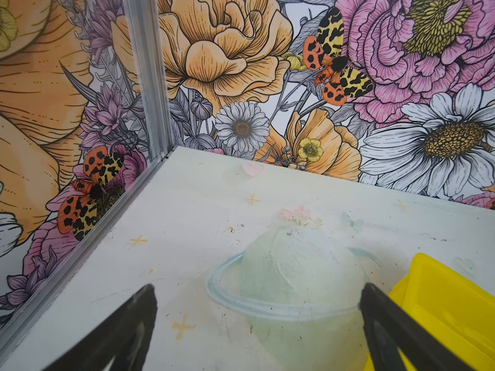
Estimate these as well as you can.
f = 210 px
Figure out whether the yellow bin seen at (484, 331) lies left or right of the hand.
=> right
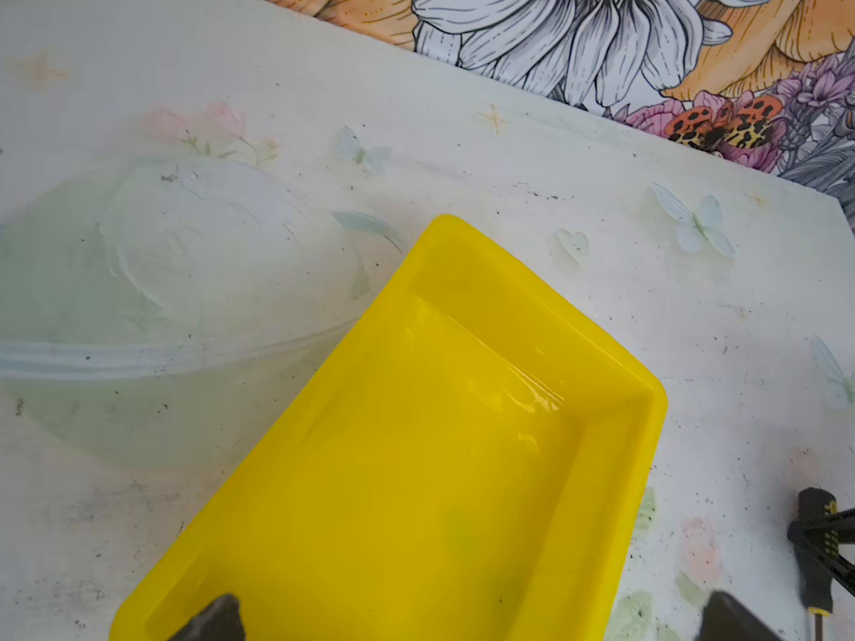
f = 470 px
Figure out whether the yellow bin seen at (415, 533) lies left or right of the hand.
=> left
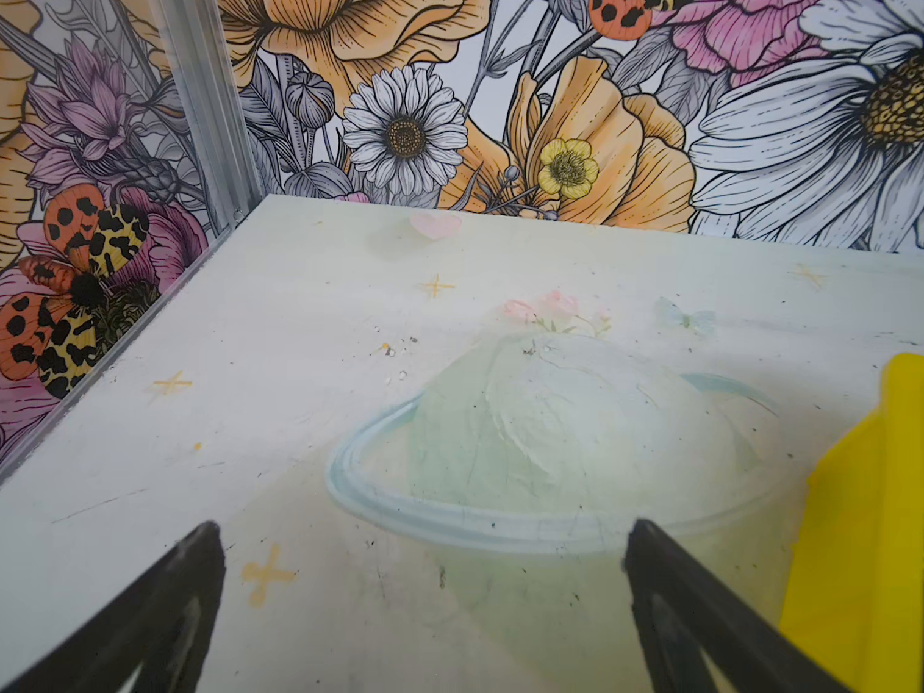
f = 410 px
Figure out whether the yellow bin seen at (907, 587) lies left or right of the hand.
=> right
